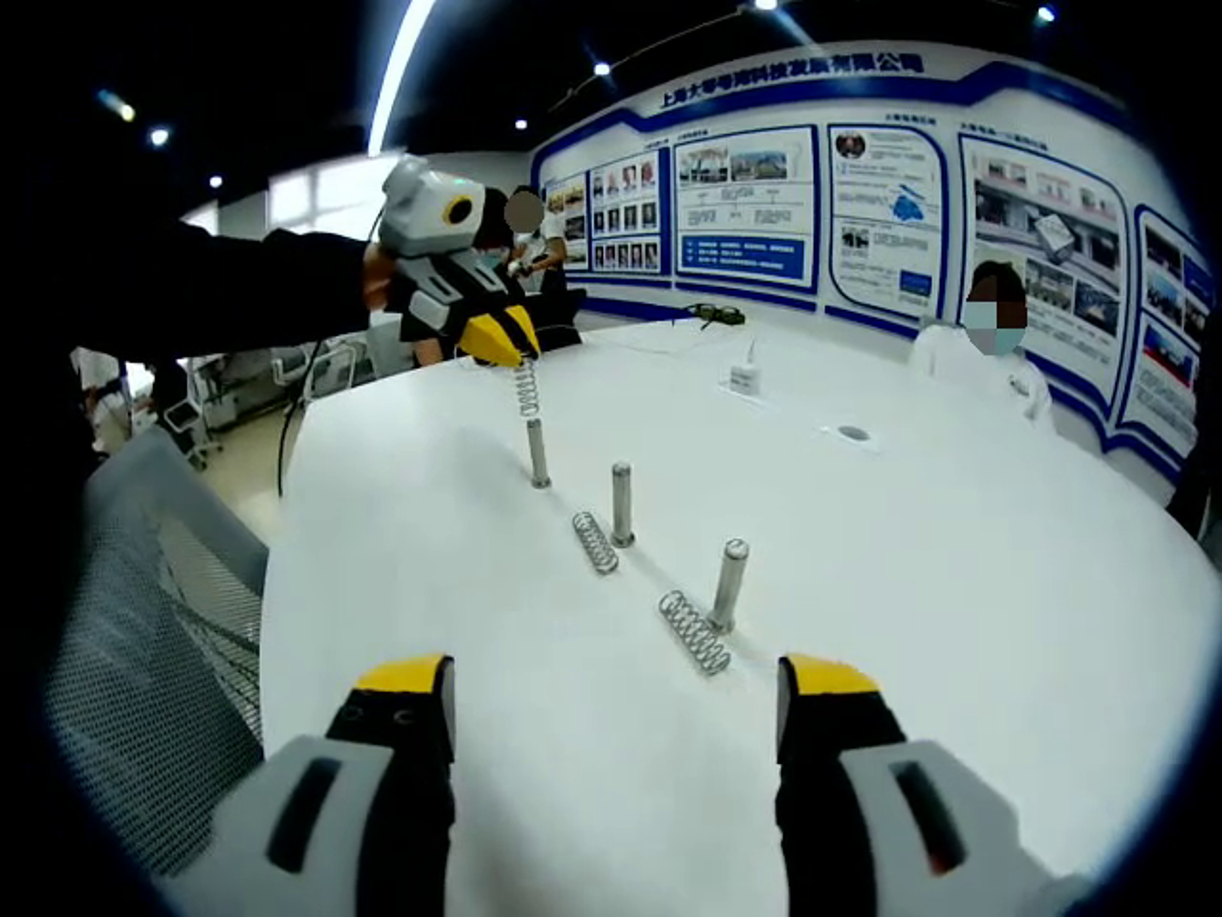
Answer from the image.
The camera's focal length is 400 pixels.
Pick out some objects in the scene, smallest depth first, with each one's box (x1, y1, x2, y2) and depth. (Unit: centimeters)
1. metal pin: [708, 539, 748, 634]; 19.8 cm
2. metal pin: [611, 462, 634, 548]; 26.6 cm
3. metal pin: [527, 418, 552, 489]; 33.3 cm

